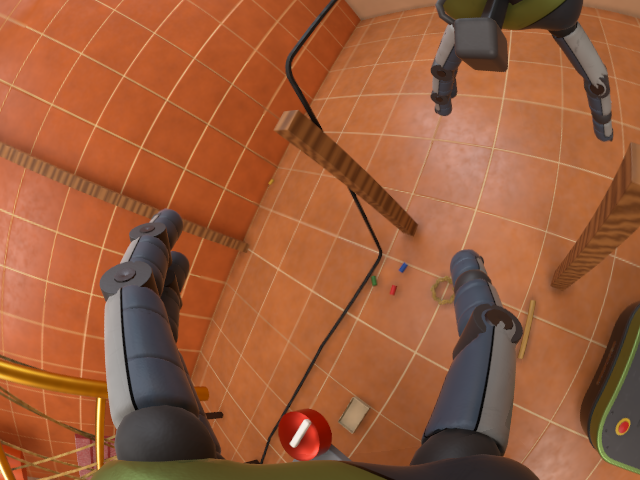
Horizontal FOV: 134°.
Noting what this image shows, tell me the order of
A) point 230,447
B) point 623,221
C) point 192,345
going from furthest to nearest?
point 192,345 > point 230,447 > point 623,221

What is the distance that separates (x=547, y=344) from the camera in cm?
64.2

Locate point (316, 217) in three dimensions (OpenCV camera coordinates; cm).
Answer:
(-1.9, -12.2, 148.3)

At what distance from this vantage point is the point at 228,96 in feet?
4.76

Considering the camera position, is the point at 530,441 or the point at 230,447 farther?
the point at 230,447

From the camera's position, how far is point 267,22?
1406 mm

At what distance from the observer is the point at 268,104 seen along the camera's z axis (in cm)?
165.2

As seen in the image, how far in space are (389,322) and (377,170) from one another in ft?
2.40

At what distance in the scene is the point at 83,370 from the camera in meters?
1.19

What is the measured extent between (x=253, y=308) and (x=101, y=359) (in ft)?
3.80

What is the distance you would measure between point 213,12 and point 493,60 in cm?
183.9

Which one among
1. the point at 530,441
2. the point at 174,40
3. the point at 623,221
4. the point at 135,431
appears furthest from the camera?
the point at 174,40

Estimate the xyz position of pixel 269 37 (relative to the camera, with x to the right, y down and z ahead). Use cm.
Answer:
(-33.9, -135.9, 146.3)

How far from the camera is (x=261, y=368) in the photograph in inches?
55.32

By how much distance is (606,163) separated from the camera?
0.61 m

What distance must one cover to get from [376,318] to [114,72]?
5.839ft

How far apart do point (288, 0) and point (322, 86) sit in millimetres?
745

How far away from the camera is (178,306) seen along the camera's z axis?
10.0 cm

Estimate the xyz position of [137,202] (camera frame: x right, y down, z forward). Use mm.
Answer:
(-963, -198, 1212)

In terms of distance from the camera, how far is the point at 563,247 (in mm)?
691

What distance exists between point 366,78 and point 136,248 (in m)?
1.89

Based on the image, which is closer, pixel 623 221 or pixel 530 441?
pixel 623 221

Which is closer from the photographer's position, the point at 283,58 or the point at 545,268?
the point at 545,268
